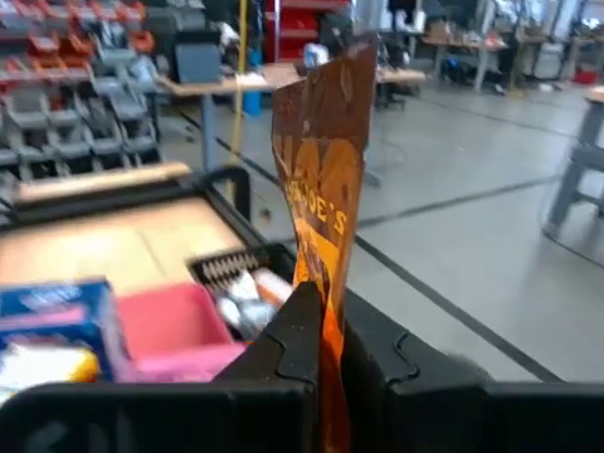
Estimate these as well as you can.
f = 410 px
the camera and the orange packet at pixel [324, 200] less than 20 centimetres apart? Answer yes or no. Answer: yes
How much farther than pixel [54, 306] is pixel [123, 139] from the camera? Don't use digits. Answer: one hundred eighty-seven centimetres
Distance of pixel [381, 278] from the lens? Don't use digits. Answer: one hundred ninety-five centimetres
